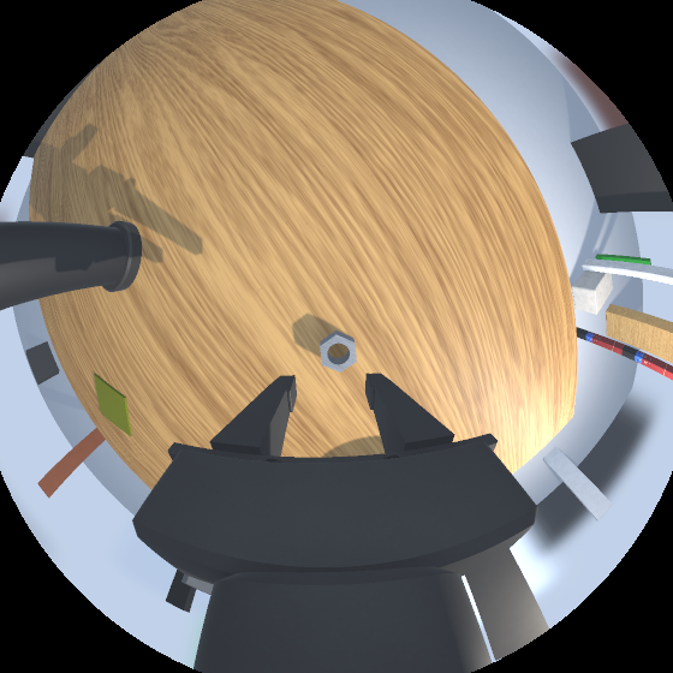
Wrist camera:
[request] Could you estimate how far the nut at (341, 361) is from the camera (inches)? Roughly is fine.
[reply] 8
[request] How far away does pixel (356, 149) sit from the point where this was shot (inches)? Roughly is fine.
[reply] 7
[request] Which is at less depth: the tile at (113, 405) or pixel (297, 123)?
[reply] pixel (297, 123)
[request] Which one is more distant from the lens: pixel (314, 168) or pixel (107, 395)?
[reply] pixel (107, 395)
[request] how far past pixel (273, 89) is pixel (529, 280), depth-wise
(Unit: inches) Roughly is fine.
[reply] 3
